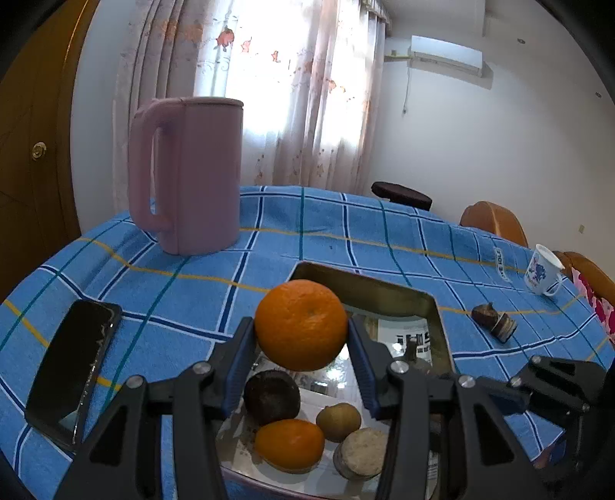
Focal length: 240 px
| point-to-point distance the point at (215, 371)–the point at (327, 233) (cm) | 34 |
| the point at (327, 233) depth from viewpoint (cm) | 39 |
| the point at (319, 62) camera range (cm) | 110 |
